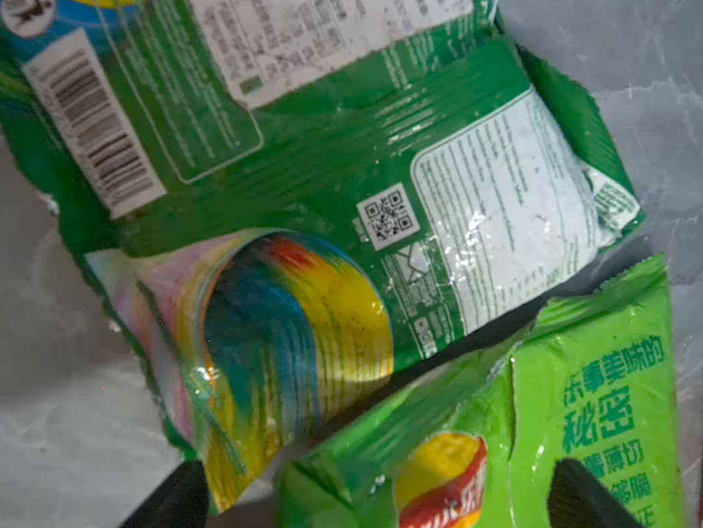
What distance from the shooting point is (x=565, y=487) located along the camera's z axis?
0.09 metres

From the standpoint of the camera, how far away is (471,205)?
0.11 metres

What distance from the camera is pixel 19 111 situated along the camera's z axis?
0.337 feet

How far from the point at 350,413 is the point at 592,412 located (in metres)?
0.09

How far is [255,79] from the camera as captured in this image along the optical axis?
3.90 inches

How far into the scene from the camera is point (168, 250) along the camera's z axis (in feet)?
0.36

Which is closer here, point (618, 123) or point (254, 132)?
point (254, 132)

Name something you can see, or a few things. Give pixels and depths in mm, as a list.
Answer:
- small dark-green crinkly packet [310, 112]: 101 mm
- large light-green crisp packet [449, 498]: 121 mm

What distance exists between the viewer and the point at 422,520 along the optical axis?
0.12 metres

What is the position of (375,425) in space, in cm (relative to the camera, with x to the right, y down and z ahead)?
(0.7, 4.0, 12.5)

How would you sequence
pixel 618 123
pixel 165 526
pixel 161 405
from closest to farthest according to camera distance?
pixel 165 526 → pixel 161 405 → pixel 618 123

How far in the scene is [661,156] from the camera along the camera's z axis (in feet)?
0.59

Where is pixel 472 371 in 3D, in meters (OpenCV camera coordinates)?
(0.036, 0.029, 0.134)

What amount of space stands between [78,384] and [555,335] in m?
0.14

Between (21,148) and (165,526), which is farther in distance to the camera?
(21,148)

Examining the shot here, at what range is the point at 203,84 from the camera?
9.9cm

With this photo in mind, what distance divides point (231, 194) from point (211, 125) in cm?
1.5

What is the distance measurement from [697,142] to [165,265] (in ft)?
0.70
